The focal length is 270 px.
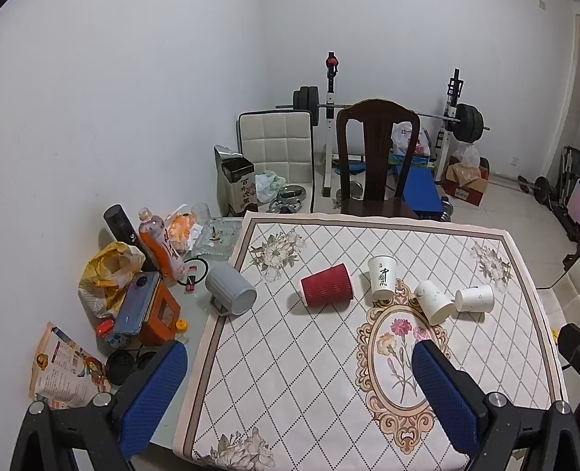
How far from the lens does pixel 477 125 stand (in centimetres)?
159.8

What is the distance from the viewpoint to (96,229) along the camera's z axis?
530 millimetres

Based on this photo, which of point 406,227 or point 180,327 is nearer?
point 180,327

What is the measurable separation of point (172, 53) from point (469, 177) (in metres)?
2.179

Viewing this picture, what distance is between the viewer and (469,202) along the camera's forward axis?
198.9cm

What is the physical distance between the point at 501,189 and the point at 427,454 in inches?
110.61

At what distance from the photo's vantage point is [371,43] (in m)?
1.661

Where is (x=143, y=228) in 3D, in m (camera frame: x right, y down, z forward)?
(-0.341, -0.023, 0.569)

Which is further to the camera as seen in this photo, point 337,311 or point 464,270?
point 464,270

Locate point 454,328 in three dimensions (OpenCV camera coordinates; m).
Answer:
(0.381, 0.207, 0.519)

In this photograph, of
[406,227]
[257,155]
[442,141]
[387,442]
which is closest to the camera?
[387,442]

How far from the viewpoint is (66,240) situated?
43.5 centimetres

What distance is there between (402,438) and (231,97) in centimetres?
151.4

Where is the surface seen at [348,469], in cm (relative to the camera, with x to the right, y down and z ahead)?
(10.0, 40.4, 33.6)

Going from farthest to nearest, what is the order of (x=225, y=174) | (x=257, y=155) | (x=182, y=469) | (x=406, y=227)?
(x=257, y=155) > (x=225, y=174) > (x=406, y=227) > (x=182, y=469)

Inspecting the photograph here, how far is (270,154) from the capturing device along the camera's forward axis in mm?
1472

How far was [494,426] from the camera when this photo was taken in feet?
0.158

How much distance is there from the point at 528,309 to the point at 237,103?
1.585 m

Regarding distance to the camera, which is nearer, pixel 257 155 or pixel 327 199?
pixel 257 155

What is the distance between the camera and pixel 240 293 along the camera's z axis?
1.840 feet

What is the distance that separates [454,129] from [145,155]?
2.149 metres

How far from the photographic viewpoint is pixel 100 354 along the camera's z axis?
0.504m

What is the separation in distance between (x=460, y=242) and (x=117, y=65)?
109.1 centimetres
